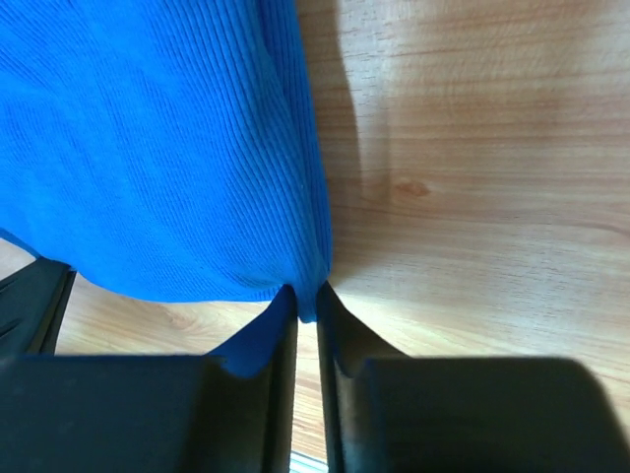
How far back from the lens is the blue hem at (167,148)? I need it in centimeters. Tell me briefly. The depth is 11.8 centimeters.
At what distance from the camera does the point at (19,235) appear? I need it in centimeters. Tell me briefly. 19.3 centimeters or so.
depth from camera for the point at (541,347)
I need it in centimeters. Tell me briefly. Roughly 12.6 centimeters.
